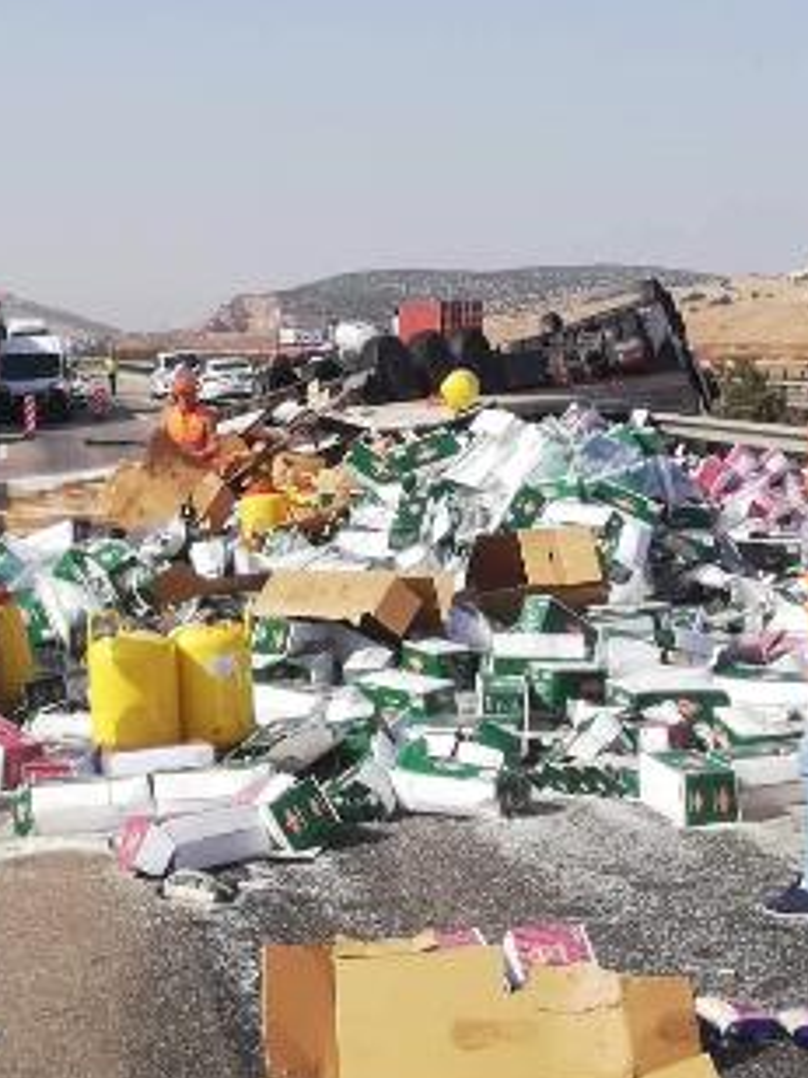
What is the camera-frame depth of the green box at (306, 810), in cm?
770.3
